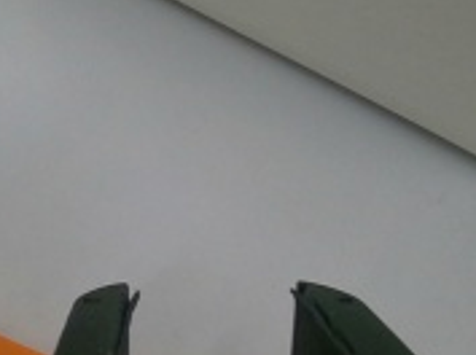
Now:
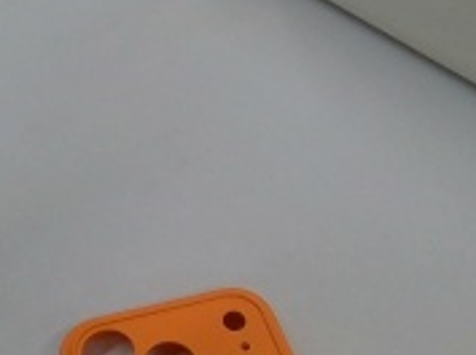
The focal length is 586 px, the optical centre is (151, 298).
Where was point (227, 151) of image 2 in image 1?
out of view
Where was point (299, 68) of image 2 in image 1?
[29, 42]
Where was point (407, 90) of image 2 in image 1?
[170, 58]
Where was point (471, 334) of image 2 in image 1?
out of view
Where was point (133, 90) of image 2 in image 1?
out of view
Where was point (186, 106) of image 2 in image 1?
out of view
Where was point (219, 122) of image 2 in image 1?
out of view
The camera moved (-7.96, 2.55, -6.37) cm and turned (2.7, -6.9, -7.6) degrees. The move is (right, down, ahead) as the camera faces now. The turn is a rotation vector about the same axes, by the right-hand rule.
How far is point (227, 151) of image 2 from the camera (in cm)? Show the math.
Match in image 1: out of view, so can't triangulate
Depth ~ 25.6 cm
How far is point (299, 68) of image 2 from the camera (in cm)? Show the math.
Match in image 1: (29, 42)
Lens distortion: small
Without the rotation = (29, 42) rotated by (-2.7, 6.9, 7.6) degrees = (134, 69)
Disparity in x = 134 - 299 = -165 px
Pixels from centre = 134 - 151 = -17 px
Depth = (focal length * move right - pixels from centre * move ahead) / disparity = (586 * (-7.96) - (-17) * (-6.37)) / (-165) = (-4664.56 - 108.29) / (-165) = -4772.85 / (-165) = 28.9 cm
